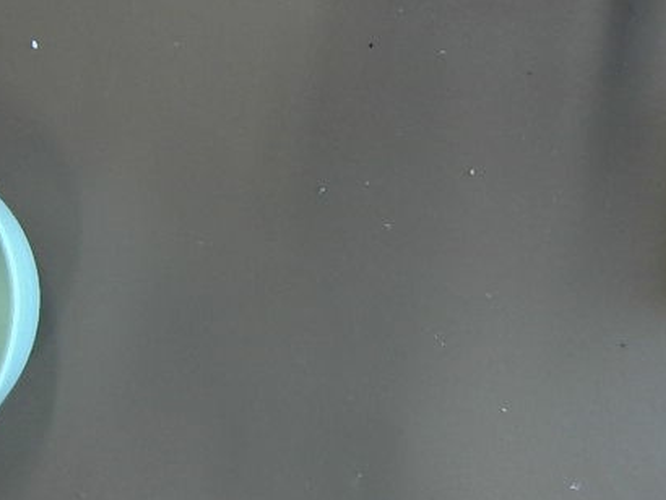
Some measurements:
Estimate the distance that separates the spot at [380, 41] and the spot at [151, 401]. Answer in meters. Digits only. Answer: 0.185
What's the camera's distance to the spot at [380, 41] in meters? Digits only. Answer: 0.321
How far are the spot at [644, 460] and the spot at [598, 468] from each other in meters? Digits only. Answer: 0.019
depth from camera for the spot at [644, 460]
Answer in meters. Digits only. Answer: 0.307
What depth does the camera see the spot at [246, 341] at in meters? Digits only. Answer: 0.330
